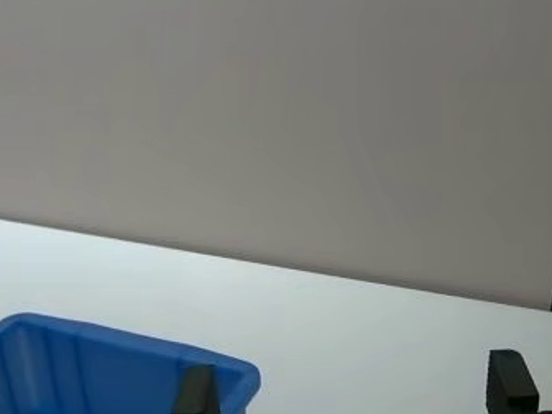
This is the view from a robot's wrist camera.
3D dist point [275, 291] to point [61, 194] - 0.268 m.
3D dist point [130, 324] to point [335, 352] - 0.171 m.
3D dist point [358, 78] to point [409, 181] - 0.097 m.
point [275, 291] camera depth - 0.579 m.
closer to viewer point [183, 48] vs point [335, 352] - Point [335, 352].
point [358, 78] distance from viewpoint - 0.532 m.
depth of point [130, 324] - 0.539 m.
